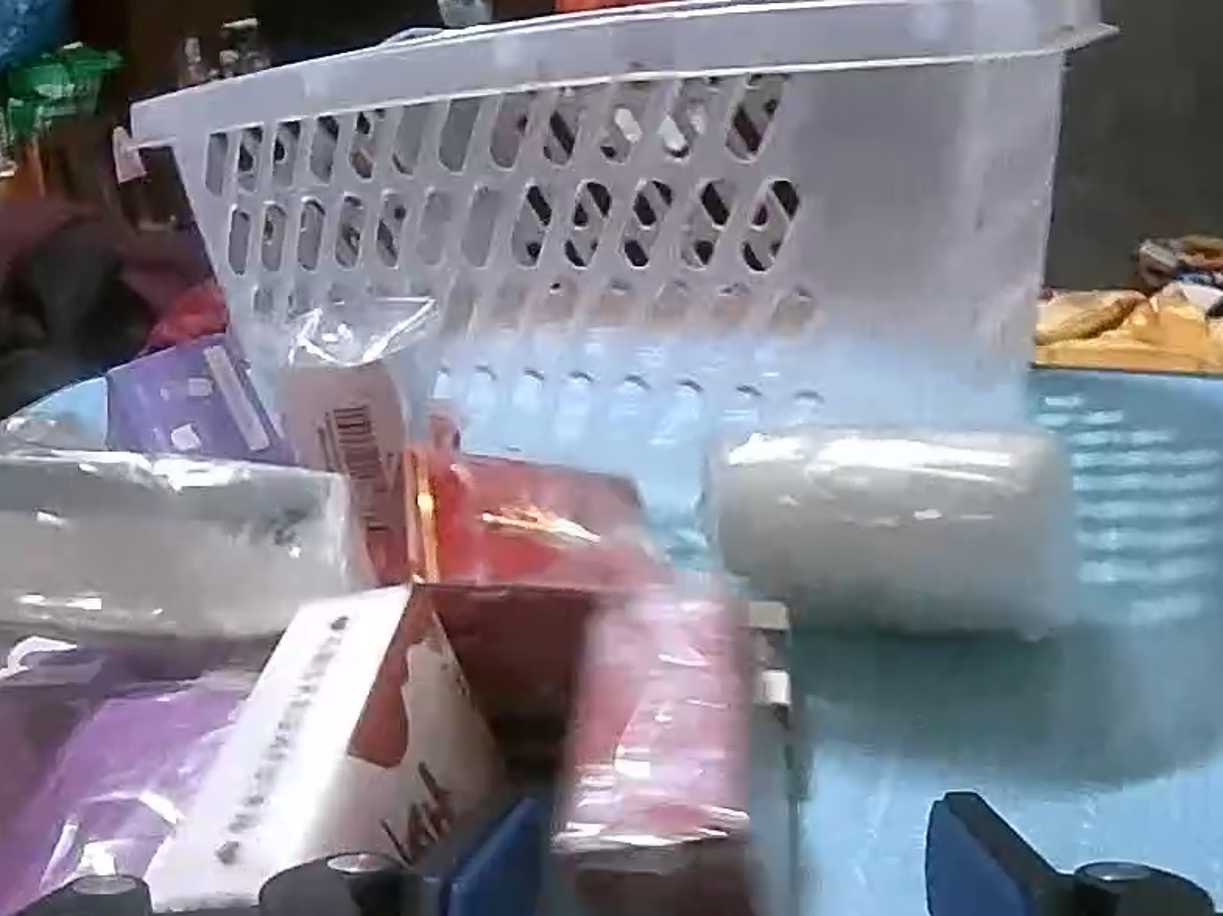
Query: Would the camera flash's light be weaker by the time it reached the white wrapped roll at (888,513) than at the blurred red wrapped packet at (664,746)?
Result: Yes
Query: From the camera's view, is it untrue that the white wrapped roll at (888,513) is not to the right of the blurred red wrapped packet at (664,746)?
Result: Yes
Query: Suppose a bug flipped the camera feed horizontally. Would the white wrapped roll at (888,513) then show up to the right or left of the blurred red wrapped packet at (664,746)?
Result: Left
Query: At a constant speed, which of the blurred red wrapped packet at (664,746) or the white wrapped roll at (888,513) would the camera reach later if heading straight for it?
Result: The white wrapped roll
